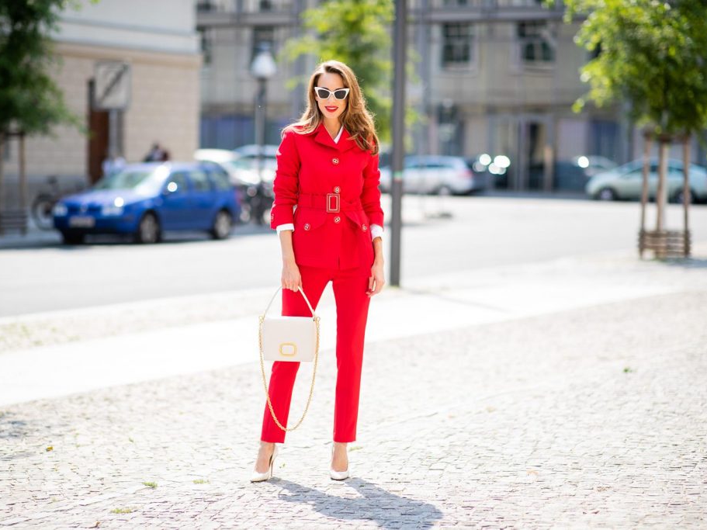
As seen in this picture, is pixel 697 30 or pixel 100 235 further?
pixel 100 235

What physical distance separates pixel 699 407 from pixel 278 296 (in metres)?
7.52

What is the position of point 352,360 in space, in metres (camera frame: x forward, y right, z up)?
(5.53, 0.00, -0.43)

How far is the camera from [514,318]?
11.6 m

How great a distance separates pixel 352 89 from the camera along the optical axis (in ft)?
17.9

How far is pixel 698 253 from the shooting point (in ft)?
66.2

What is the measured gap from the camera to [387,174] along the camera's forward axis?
4877 cm

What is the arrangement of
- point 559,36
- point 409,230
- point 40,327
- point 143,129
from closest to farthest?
point 40,327 → point 409,230 → point 143,129 → point 559,36

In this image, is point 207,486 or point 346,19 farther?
point 346,19

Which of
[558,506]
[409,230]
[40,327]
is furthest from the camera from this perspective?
[409,230]

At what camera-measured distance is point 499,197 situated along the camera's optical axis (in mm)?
47442

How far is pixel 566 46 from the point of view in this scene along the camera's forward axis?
174 feet

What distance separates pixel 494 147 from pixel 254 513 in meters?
50.5

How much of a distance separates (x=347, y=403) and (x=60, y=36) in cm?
2577

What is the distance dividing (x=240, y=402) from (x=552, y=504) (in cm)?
287

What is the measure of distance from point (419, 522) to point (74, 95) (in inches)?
1070

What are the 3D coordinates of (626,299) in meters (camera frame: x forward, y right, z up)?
(13.30, 2.98, -0.37)

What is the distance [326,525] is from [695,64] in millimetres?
14694

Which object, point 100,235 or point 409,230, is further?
point 409,230

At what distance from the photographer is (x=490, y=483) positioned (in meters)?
5.47

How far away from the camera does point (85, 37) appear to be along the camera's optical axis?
30.5 meters

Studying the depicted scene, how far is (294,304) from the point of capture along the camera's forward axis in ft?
17.9

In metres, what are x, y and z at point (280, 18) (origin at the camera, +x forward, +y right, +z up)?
(58.81, -3.54, 11.96)
